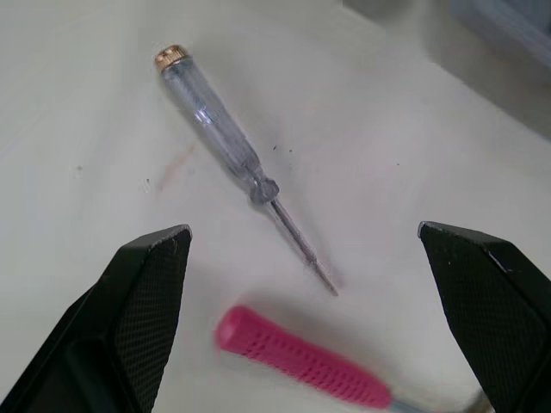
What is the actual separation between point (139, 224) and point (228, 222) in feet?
0.123

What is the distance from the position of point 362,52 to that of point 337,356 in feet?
0.475

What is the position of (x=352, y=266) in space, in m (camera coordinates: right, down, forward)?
(0.037, 0.029, 0.163)

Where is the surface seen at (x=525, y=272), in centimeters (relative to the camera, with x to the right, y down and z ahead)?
(4.9, 1.3, 6.6)

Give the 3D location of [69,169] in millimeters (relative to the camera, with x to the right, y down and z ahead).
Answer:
(-83, -15, 135)

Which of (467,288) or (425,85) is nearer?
(467,288)

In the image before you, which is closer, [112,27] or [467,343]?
[467,343]

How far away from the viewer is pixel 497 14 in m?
0.124

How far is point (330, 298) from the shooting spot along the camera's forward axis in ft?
0.546

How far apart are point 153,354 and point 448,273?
74 millimetres

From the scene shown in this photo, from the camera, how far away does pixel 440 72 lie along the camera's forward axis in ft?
0.464

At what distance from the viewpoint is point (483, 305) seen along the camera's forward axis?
0.072 m

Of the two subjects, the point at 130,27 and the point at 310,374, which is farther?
the point at 310,374

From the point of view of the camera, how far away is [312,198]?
5.97 inches

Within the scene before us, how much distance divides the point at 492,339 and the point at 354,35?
0.382 feet

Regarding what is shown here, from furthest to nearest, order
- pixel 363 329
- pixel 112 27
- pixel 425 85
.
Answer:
pixel 363 329 → pixel 425 85 → pixel 112 27

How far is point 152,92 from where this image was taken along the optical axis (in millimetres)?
131

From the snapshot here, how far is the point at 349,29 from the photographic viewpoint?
0.438ft

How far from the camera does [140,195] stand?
0.464 feet

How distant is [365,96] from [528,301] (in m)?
0.104

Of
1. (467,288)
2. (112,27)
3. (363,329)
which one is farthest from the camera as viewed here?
(363,329)

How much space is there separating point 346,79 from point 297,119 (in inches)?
1.01

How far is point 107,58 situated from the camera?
12.5 centimetres
